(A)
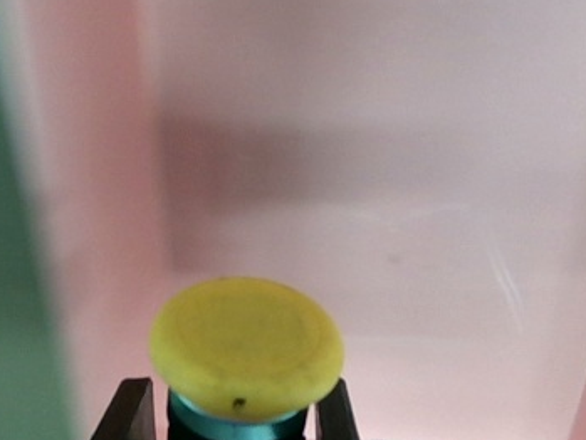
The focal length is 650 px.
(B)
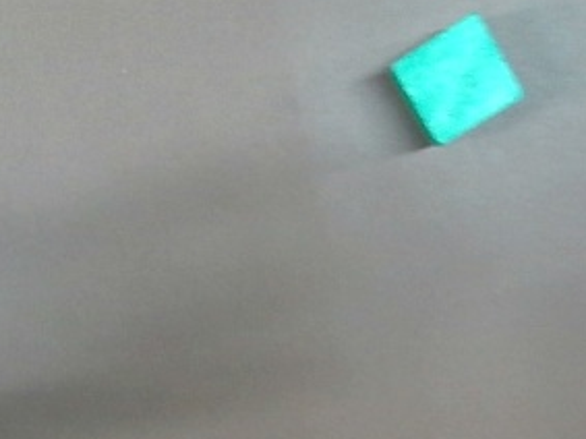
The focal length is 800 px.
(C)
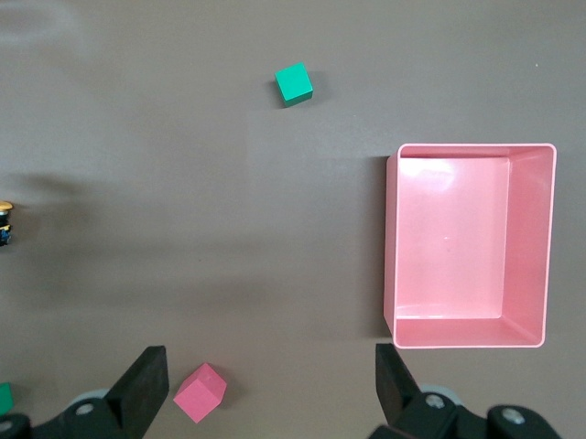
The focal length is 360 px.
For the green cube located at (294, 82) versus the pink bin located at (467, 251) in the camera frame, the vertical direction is up.
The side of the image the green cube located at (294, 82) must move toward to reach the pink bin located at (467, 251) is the right.
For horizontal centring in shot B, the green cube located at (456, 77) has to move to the left.
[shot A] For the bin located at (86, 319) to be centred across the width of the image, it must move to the right.
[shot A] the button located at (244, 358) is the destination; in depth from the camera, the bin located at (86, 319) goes closer
